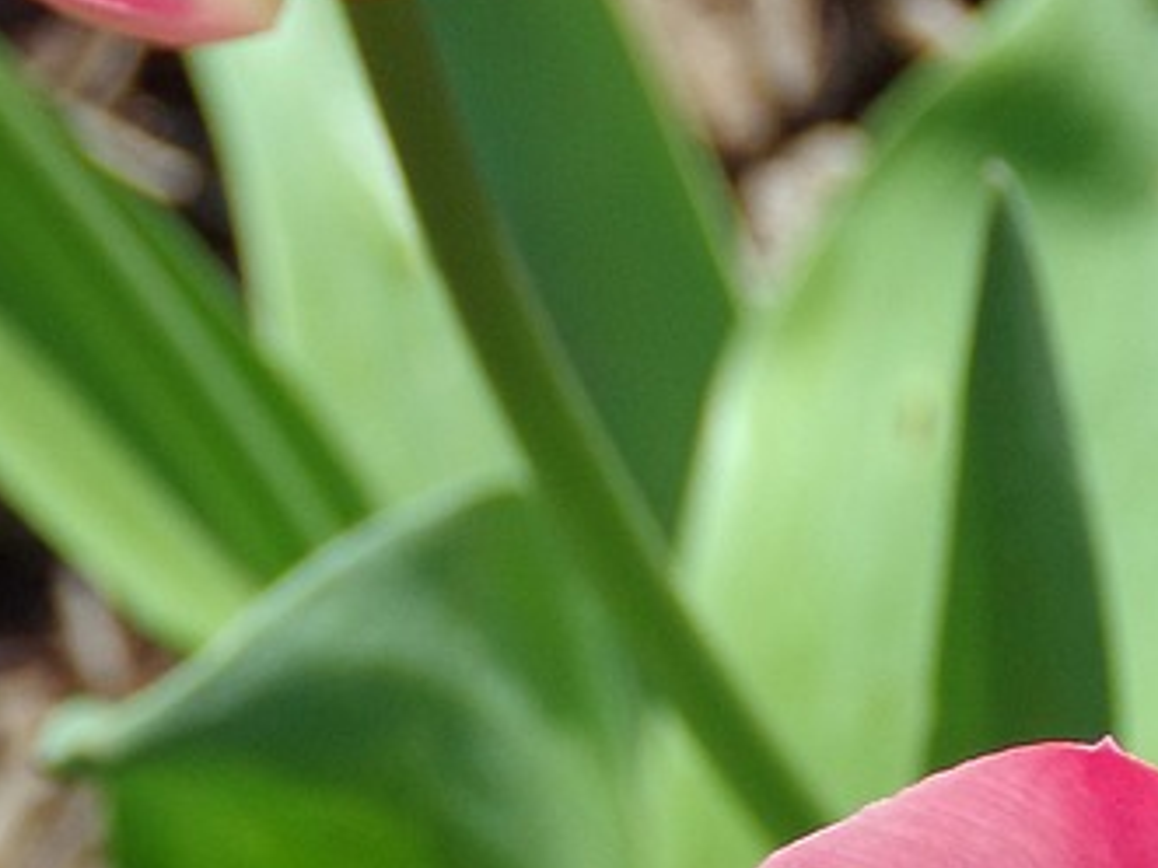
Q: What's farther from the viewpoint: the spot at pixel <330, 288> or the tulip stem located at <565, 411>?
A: spot at pixel <330, 288>
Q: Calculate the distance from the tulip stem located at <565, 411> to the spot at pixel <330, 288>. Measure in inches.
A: 4.2
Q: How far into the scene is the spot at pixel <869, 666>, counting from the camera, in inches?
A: 16.1
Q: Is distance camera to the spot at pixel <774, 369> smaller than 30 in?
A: yes
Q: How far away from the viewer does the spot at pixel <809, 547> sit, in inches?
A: 16.3
